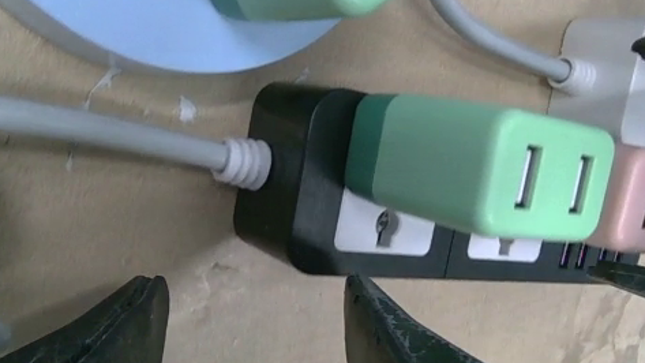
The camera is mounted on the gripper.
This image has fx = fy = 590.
(1) If the image were rotated by 180 degrees, would the black power strip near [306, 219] lie to the right or left of the green plug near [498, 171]?
A: right
B: left
Solution: A
(2) Suppose the image is mirrored across its horizontal midline. Is the green plug then right or left of centre?
A: left
B: right
Solution: B
